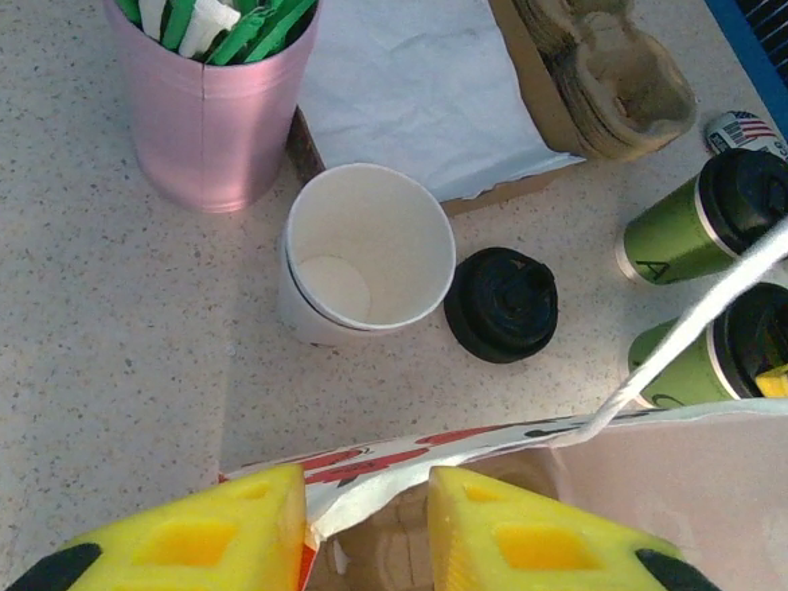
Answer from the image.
Looking at the gripper, is the loose black lid off to its left or its right? Answer: right
Depth to the loose black lid, please. Answer: roughly 38.4 cm
How far are the fingers' ends from the takeout coffee? Answer: roughly 25.5 cm
